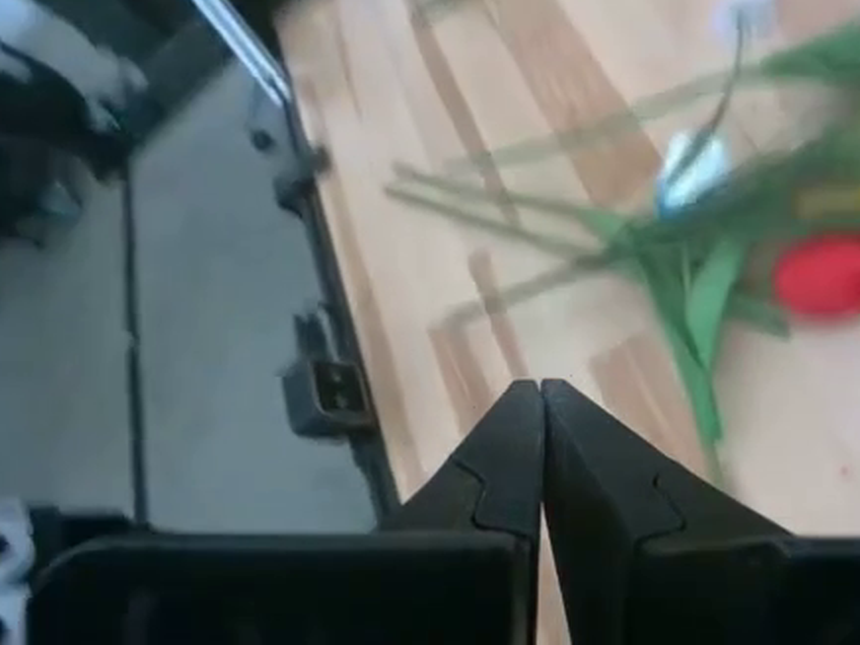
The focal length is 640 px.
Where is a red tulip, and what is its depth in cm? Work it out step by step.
Position in the image: (833, 271)
Edges: (835, 235), (835, 318)
Size in pixels = 318 − 235 = 83 px
Physical size ≈ 3.6 cm
Distance from the camera = focal length × physical size / size in pixels = 640 × 3.6 / 83 = 27.8 cm
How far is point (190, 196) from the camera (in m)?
2.26
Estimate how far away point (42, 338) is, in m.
2.54
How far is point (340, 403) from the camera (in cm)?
39.3
